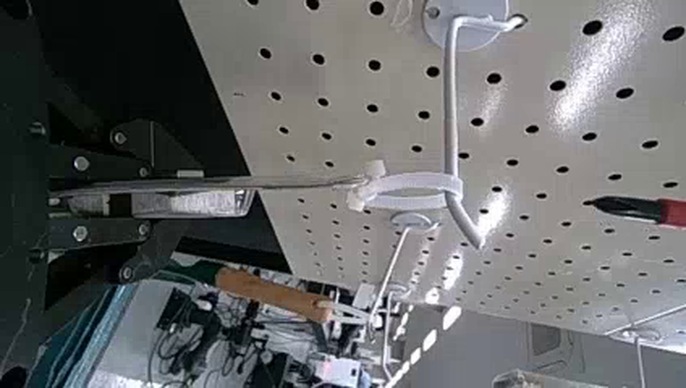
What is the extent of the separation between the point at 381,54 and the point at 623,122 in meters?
0.125

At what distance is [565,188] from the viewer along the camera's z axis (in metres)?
0.220

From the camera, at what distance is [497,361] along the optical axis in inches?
136.99

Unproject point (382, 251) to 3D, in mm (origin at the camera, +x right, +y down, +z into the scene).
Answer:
(40, 60, 357)

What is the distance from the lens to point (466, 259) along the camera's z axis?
1.089 feet

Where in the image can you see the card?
(283,183)

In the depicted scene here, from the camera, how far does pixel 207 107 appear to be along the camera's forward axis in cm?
27.2

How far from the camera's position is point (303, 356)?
3.895 metres

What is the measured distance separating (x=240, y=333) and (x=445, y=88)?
7.233ft

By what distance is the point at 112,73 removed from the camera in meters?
0.264

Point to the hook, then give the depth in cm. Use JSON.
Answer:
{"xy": [450, 122], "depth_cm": 11.2}

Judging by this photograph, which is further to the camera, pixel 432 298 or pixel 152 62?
pixel 432 298

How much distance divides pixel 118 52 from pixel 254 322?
2.074m

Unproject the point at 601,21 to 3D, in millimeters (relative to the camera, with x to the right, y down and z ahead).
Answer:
(102, -68, 138)

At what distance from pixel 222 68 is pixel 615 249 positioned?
307 mm

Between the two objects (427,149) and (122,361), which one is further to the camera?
(122,361)

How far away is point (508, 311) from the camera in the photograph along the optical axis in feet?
1.388

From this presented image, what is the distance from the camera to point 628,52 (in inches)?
5.69
